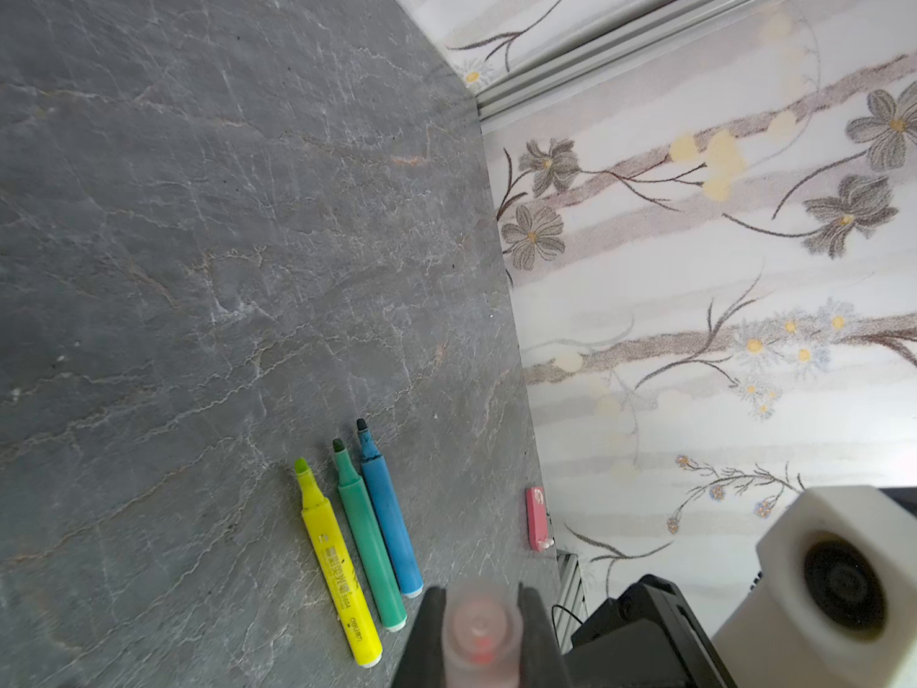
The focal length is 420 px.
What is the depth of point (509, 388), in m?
0.56
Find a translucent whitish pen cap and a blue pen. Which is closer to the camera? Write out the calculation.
Translucent whitish pen cap: at (484, 624), depth ~ 7.8 cm
Blue pen: at (377, 476), depth ~ 26.7 cm
Compare the depths: 7.8 < 26.7
Closer to the camera: translucent whitish pen cap
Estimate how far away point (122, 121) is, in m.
0.17
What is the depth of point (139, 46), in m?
0.18
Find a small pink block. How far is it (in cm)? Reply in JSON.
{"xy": [538, 518], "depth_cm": 55.1}
